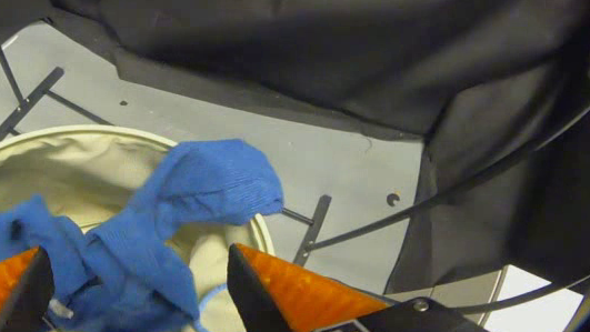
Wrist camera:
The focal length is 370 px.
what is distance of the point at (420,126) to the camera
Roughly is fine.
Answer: Roughly 1.05 metres.
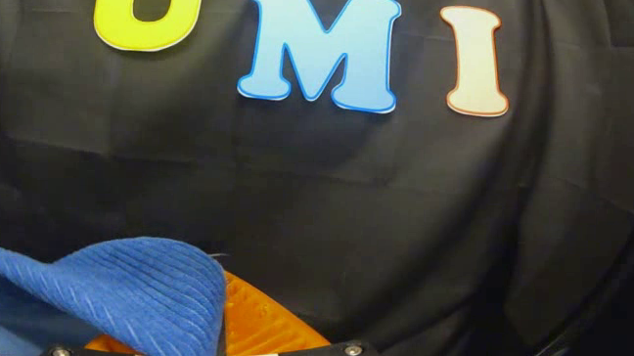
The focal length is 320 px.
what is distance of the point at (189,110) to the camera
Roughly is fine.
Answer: Roughly 0.59 metres.
